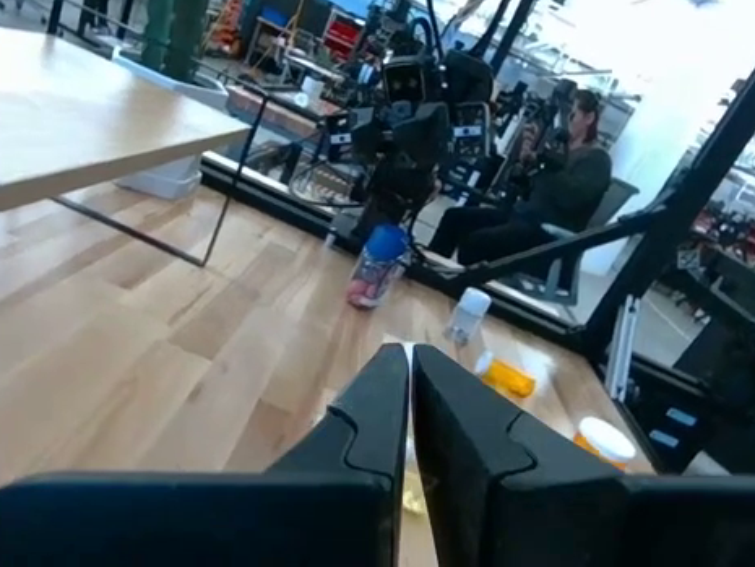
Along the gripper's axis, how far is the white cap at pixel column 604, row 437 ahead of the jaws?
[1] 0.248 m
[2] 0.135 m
1
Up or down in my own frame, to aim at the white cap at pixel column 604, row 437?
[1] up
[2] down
2
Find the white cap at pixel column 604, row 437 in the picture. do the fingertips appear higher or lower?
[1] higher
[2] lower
1
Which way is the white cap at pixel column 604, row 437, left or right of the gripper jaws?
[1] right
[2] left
1
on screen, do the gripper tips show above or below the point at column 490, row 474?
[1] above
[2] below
1
